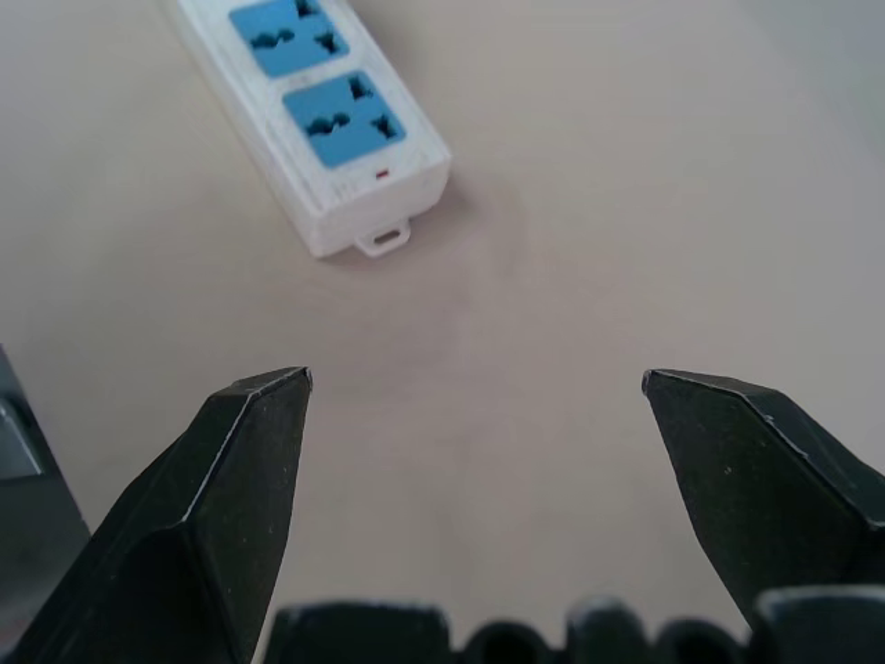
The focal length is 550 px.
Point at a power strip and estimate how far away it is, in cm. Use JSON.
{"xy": [354, 162], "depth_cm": 19.6}
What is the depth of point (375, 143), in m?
0.200
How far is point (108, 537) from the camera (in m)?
0.057
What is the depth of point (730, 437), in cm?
7.7
